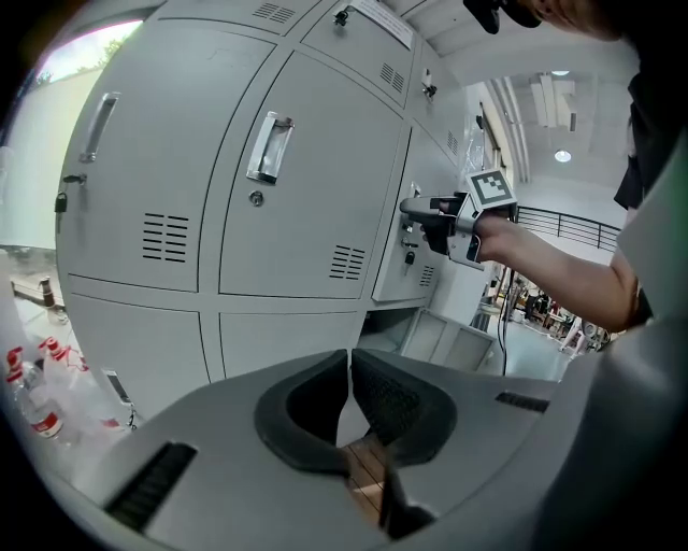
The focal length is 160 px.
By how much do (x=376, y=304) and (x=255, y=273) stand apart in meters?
0.274

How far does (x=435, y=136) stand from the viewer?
0.346 metres

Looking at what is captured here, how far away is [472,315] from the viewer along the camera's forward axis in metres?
0.774

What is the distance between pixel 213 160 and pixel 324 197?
0.555 ft

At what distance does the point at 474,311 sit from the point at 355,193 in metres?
0.951

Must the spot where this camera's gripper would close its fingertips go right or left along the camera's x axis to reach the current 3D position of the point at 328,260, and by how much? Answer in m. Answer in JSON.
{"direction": "left", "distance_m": 0.040}

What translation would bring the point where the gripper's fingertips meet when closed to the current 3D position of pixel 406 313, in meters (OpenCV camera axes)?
(0.227, 0.112, 0.489)

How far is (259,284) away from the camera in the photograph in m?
0.230

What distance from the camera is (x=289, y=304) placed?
0.265 meters

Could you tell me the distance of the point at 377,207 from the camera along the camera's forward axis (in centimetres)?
30.8

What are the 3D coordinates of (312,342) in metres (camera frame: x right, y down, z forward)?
(-0.070, 0.146, 0.312)

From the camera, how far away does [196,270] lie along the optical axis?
0.176m

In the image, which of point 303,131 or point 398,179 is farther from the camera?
point 398,179

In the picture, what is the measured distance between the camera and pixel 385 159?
0.939ft

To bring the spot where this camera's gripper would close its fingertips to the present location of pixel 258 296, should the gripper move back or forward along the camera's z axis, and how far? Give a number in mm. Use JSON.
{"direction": "forward", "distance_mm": 124}

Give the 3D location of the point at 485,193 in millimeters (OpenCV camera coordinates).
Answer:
(205, -115, 182)

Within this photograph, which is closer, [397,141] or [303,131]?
[303,131]

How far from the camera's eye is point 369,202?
0.295 meters

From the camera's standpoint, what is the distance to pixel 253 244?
0.211 meters

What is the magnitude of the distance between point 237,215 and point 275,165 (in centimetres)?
8.9

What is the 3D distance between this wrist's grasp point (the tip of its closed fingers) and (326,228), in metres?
0.203

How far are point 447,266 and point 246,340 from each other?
0.607 metres

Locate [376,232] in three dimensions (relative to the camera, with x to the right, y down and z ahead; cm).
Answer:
(6.2, -7.9, 32.3)

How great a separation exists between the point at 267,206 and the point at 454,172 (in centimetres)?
56.9

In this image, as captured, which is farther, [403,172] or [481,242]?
[403,172]

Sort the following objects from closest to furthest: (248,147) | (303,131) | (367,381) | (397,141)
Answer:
(367,381) < (248,147) < (303,131) < (397,141)

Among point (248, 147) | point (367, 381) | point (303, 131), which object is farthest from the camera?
point (303, 131)
